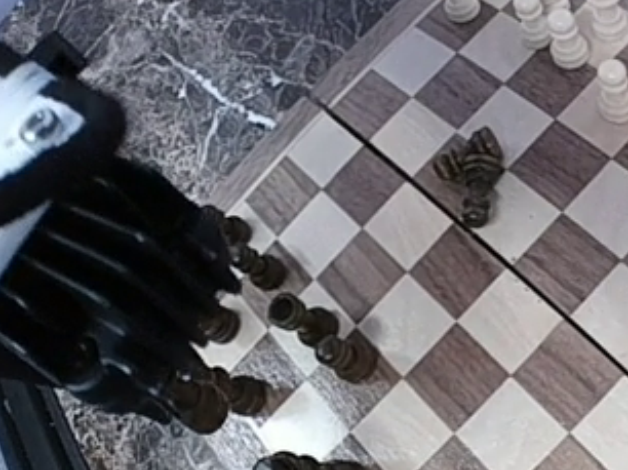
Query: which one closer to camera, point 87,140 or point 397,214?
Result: point 87,140
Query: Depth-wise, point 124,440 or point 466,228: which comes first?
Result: point 466,228
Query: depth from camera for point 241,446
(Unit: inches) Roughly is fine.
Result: 11 inches
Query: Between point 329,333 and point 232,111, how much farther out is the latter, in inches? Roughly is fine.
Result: 5 inches
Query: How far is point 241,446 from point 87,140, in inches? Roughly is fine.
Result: 9 inches
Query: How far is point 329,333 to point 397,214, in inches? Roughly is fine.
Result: 2 inches
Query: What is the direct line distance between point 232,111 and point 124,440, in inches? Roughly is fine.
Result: 8 inches
